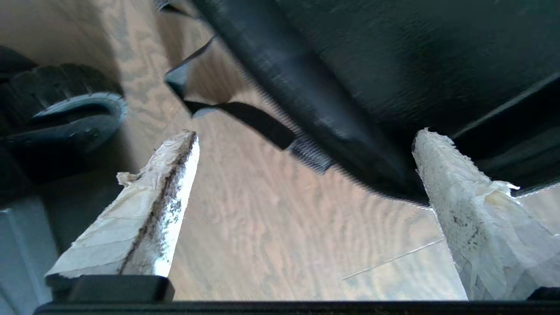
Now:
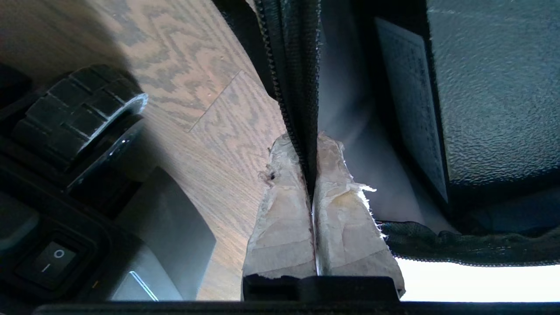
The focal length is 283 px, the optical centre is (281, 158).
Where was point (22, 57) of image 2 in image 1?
[57, 67]
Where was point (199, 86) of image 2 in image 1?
[165, 100]
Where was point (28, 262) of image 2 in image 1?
out of view
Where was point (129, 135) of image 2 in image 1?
[97, 129]
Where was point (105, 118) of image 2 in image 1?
[71, 101]
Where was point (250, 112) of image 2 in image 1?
[199, 128]
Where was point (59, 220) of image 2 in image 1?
out of view
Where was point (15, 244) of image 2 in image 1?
out of view
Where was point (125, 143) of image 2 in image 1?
[93, 136]
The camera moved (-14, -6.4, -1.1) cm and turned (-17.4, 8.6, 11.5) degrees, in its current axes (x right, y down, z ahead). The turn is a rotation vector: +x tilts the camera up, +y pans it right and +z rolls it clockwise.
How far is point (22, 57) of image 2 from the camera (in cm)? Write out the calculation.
Match in image 1: (57, 67)
Lens distortion: small
With the camera's turn undone = (57, 67) rotated by (17.4, -8.6, -11.5) degrees = (-95, 4)
Parallax in x = -95 - 22 = -117 px
Pixels from centre = -95 - 281 = -376 px
Depth = (focal length × move right - pixels from centre × move ahead) / parallax = (283 × (-14) - (-376) × (-1.1)) / (-117) = (-3962 - 413.6) / (-117) = -4375.6 / (-117) = 37.4 cm
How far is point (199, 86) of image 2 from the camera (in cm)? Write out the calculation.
Match in image 1: (165, 100)
Lens distortion: small
With the camera's turn undone = (165, 100) rotated by (17.4, -8.6, -11.5) degrees = (74, 28)
Parallax in x = 74 - 199 = -125 px
Pixels from centre = 74 - 281 = -207 px
Depth = (focal length × move right - pixels from centre × move ahead) / parallax = (283 × (-14) - (-207) × (-1.1)) / (-125) = (-3962 - 227.7) / (-125) = -4189.7 / (-125) = 33.5 cm
